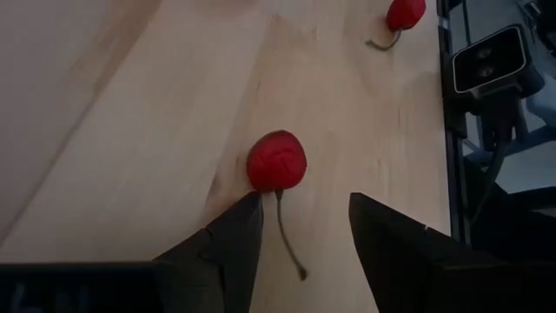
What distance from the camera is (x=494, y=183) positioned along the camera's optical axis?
0.669 feet

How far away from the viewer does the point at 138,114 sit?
3.97 inches

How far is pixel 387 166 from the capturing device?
163 mm

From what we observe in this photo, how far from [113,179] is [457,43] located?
1.006ft

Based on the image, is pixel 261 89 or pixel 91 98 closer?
pixel 91 98

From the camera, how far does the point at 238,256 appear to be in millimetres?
71

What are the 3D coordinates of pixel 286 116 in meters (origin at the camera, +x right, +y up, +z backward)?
(0.003, 0.020, -0.135)

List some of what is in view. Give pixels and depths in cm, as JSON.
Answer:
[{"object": "cherry", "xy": [277, 161], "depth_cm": 10.7}]

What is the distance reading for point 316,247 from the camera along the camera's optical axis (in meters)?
0.12

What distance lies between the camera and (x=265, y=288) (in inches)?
4.16

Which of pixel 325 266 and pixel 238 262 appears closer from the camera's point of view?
pixel 238 262

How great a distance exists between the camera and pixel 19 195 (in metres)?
0.08

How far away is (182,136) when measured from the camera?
0.11 meters

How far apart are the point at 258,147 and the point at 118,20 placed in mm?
73

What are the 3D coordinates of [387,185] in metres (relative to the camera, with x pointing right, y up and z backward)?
(0.060, -0.015, -0.158)

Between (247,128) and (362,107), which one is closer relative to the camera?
(247,128)

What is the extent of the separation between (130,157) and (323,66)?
112mm

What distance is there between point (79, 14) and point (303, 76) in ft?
0.32
